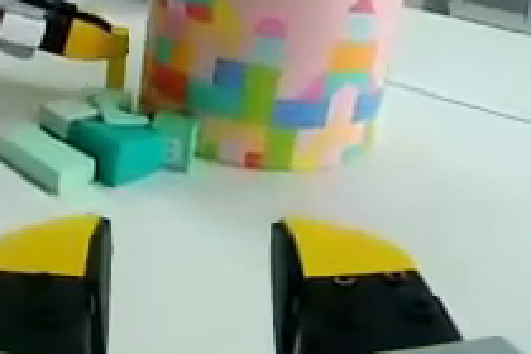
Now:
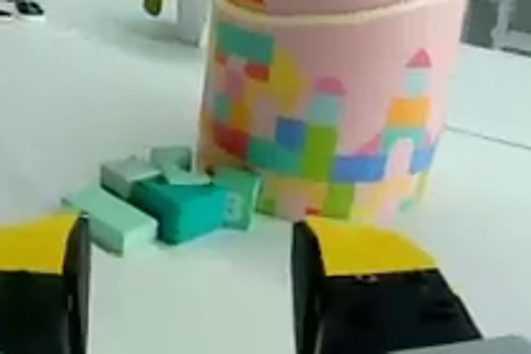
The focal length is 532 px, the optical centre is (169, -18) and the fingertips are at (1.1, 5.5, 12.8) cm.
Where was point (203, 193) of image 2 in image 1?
[142, 135]
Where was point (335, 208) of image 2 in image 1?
[276, 155]
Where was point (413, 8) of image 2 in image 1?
out of view
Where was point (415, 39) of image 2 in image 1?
out of view
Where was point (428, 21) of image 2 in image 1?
out of view
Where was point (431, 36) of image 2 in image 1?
out of view
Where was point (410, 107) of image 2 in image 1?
[354, 52]
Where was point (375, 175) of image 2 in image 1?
[317, 122]
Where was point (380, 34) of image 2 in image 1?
out of view
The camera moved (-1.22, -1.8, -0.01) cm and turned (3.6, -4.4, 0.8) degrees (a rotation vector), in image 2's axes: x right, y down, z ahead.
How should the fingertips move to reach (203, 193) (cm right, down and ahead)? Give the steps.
In image 1: (142, 135)
Lens distortion: too large to triangulate
Estimated depth ≈ 31.4 cm
Right of the camera ≈ 2.1 cm
Down from the camera ≈ 13.2 cm
From the fingertips = (right, down, depth) - fingertips = (2.1, 13.2, 31.4) - (1.1, 5.5, 12.8) = (1.0, 7.7, 18.6) cm
Would the fingertips close on that exact spot? no
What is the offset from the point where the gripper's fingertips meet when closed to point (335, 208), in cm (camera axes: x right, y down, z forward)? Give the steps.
In image 1: (276, 155)
Lens distortion: too large to triangulate
Estimated depth ≈ 32.8 cm
Right of the camera ≈ 11.3 cm
Down from the camera ≈ 15.5 cm
From the fingertips = (right, down, depth) - fingertips = (11.3, 15.5, 32.8) - (1.1, 5.5, 12.8) = (10.2, 10.0, 20.0) cm
Would the fingertips close on that exact spot? no
